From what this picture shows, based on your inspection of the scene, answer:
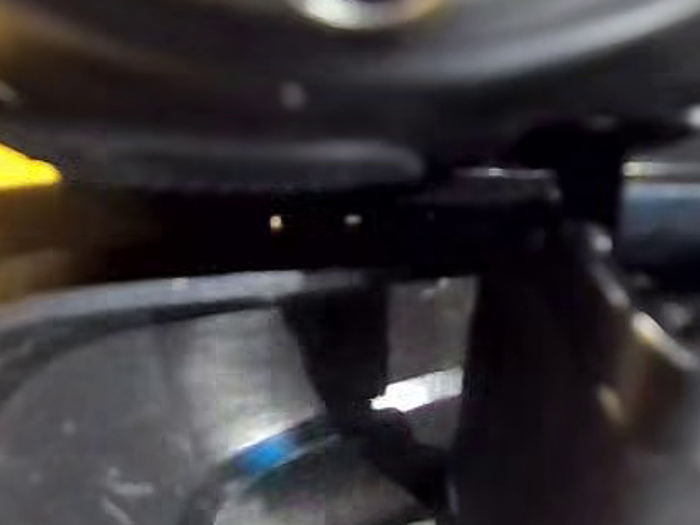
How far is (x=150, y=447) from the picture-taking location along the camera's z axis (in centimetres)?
9.1

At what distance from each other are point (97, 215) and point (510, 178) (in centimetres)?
5.1

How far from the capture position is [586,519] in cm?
5.1

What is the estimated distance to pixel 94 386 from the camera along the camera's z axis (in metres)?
0.084

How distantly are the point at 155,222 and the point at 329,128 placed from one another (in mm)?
27

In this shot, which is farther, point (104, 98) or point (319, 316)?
point (319, 316)

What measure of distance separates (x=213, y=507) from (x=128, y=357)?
3.6cm

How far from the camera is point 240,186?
2.47 inches

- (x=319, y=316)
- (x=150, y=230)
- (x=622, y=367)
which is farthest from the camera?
(x=319, y=316)

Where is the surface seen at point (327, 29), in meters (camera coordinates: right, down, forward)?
(-0.002, -0.020, 0.046)

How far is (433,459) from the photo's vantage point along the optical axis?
102 mm

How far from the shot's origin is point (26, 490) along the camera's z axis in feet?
0.280

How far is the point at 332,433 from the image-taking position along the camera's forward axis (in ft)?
0.325

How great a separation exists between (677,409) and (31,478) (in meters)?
0.096

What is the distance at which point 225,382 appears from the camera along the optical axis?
9.1cm

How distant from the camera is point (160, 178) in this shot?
59mm

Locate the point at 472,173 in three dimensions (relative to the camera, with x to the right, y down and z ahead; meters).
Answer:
(0.015, -0.011, 0.064)

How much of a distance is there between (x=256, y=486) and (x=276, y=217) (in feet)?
0.193

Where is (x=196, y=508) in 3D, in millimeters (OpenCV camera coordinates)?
(-30, 48, 97)

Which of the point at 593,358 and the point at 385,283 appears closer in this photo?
the point at 593,358

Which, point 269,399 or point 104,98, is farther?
point 269,399

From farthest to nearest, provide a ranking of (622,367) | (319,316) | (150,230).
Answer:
(319,316) → (150,230) → (622,367)
